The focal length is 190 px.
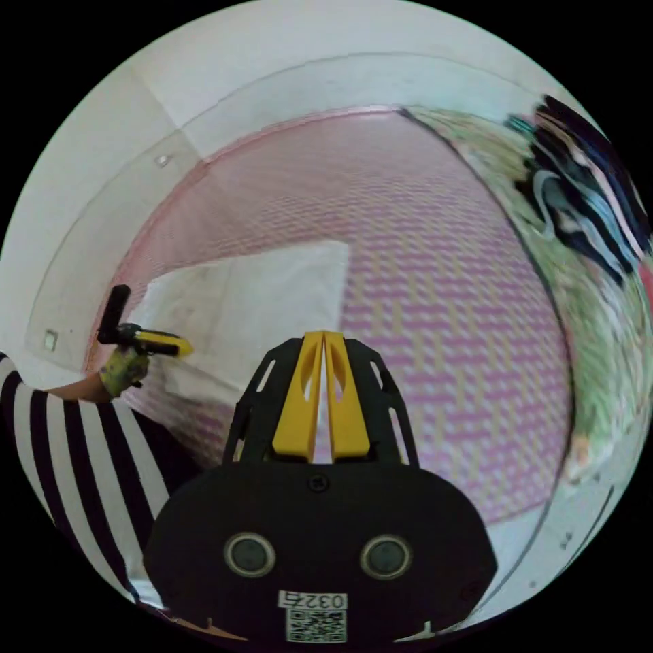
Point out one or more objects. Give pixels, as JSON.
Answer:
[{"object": "mat", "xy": [422, 286]}, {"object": "pants", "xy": [258, 306]}]

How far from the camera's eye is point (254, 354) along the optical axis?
9.11 inches
